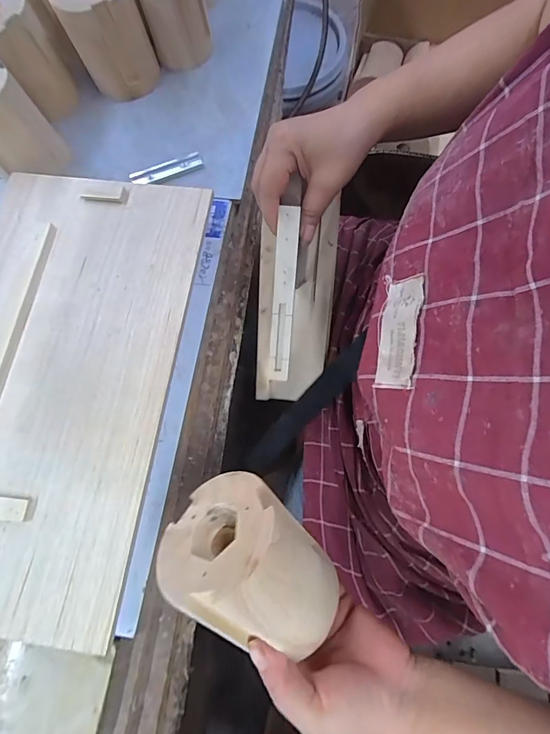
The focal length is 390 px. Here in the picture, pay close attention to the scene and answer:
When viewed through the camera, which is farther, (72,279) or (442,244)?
(72,279)

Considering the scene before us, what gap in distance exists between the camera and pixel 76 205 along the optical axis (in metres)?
0.386

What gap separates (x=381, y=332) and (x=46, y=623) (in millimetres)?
309

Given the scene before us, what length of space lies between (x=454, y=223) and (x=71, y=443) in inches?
12.65

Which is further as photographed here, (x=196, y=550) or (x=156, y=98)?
(x=156, y=98)

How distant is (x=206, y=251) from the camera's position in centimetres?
40.1

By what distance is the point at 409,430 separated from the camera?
20.0 centimetres

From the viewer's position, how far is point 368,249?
0.451m

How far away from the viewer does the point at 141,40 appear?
415 millimetres

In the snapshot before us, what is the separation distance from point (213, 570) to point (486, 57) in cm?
40.0

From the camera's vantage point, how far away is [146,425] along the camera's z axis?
0.331 meters

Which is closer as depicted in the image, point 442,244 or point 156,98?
point 442,244

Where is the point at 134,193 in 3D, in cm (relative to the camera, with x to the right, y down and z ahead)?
(-13.9, -17.4, 38.6)

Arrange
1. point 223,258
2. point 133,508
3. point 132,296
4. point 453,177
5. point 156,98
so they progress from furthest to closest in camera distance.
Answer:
point 156,98 → point 223,258 → point 132,296 → point 133,508 → point 453,177

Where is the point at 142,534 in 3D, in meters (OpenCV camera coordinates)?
(-0.107, 0.135, 0.339)

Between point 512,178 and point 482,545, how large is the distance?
0.540 feet

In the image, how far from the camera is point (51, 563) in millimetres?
313

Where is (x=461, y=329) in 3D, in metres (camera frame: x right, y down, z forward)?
(0.090, -0.019, 0.183)

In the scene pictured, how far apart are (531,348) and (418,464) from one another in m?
0.076

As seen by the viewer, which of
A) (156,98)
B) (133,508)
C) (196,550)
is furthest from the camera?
(156,98)

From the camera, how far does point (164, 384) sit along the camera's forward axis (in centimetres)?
33.8

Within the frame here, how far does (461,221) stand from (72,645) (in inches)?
14.63

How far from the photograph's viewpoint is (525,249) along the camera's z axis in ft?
0.518
